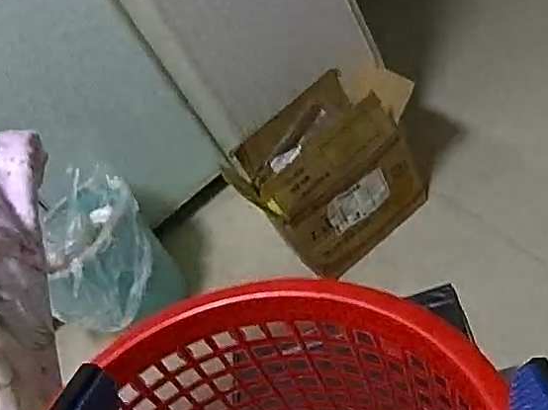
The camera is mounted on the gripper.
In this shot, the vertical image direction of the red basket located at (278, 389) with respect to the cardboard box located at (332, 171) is down.
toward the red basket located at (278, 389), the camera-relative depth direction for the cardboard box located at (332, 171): closer
